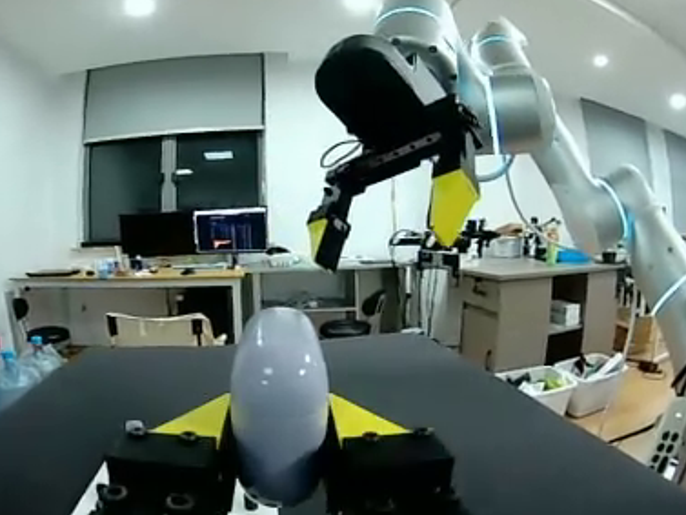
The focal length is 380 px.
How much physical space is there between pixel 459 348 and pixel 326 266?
202.4 centimetres

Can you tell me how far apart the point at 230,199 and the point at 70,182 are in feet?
4.562

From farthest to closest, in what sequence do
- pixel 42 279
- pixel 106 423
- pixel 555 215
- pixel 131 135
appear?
1. pixel 555 215
2. pixel 131 135
3. pixel 42 279
4. pixel 106 423

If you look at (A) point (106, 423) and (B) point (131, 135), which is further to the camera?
(B) point (131, 135)

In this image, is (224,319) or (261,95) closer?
(224,319)

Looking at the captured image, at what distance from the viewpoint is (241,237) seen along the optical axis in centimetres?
258.5

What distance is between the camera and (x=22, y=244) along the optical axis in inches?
80.30

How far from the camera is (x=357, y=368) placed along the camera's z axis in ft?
1.900

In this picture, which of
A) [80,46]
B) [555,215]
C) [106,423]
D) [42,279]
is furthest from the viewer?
[555,215]

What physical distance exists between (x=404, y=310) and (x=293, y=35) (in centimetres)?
217.2

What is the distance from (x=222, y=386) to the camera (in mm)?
495

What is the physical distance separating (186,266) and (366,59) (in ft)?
7.976

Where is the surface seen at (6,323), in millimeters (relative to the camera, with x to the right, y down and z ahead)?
(-2199, 458, 1786)

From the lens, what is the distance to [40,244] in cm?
229.2

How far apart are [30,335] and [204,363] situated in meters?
1.995

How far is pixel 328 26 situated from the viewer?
240.8cm

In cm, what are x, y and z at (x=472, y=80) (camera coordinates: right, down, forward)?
(15.0, -19.1, 37.7)

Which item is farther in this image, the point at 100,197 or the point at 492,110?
the point at 100,197

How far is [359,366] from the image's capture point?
0.586 meters

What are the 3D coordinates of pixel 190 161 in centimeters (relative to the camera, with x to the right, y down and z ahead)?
(-120.2, -77.8, 281.7)

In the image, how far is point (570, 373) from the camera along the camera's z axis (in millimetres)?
1513

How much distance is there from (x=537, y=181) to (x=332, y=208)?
11.491 ft

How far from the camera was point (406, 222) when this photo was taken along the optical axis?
3032mm
